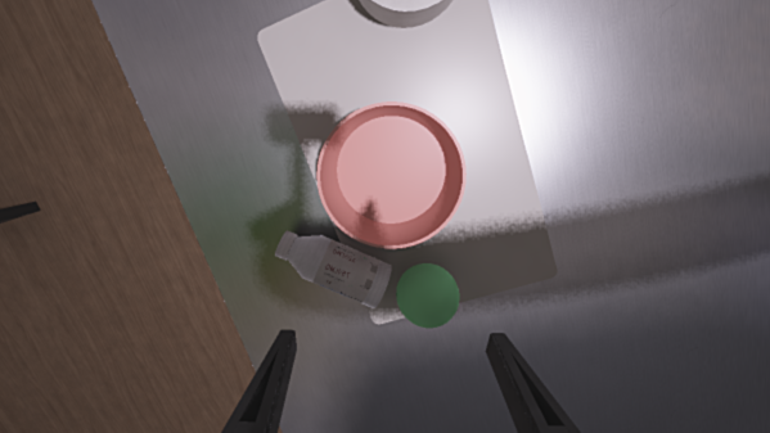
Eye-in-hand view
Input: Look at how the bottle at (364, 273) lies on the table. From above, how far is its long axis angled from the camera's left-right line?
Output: Approx. 24°.
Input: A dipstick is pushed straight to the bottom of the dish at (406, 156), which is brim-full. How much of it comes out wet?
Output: Approx. 0.044 m.
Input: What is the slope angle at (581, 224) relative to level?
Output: Approx. 0°.
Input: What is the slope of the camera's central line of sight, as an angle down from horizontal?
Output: Approx. 73°.
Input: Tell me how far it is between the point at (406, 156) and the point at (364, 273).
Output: Approx. 0.130 m.
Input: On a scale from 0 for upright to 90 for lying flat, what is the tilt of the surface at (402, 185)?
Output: Approx. 90°.
